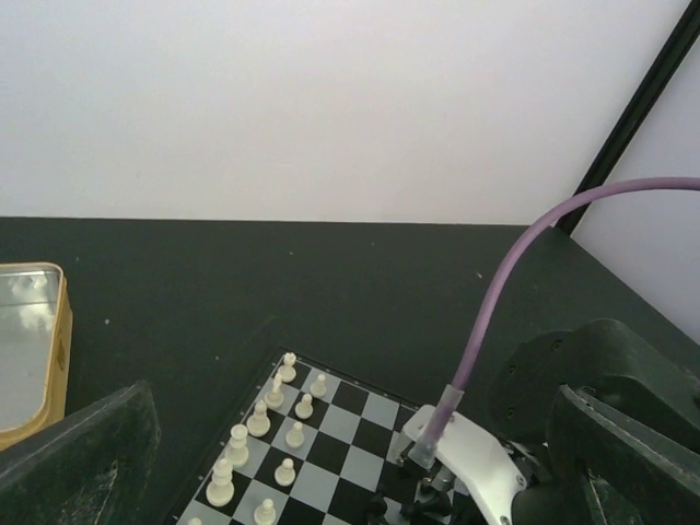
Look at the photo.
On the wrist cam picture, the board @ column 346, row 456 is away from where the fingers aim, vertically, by 9.3 in down.
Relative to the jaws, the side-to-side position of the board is 0.3 in to the left.
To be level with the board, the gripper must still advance 7.4 in.
